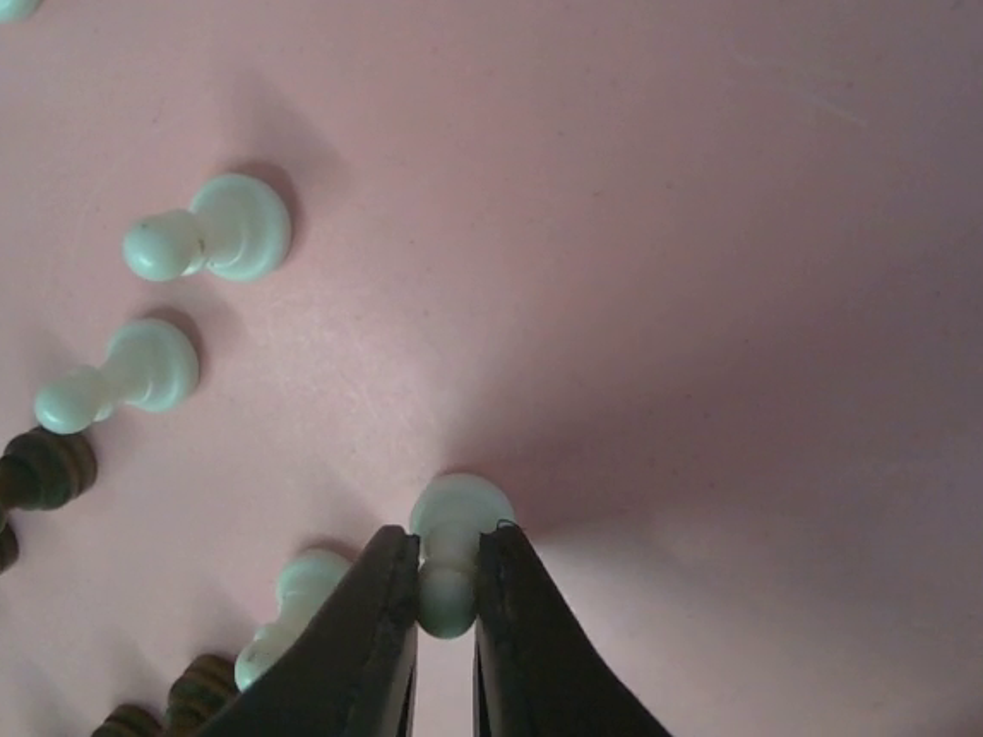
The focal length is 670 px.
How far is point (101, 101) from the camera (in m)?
0.103
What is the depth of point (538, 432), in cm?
9.6
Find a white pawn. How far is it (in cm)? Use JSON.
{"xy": [148, 372], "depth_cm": 10.5}
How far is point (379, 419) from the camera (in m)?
0.103
